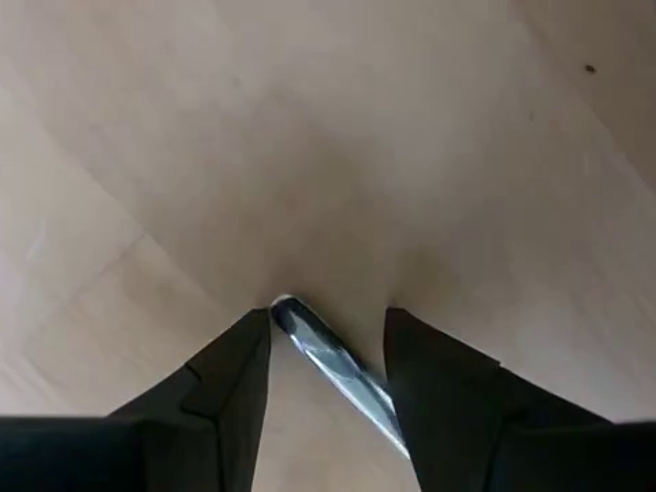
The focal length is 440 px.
### i need the depth for point column 222, row 86
Measure in cm. Leave out the unit.
9.5

### i need the depth for point column 407, row 360
Measure in cm. Leave out the unit.
9.1

### i need the depth for point column 99, row 60
Measure in cm. Leave out the unit.
9.2

### i need the depth for point column 97, row 369
Measure in cm. Leave out the unit.
10.6

### i need the depth for point column 224, row 324
Measure in cm. Leave out the unit.
10.6

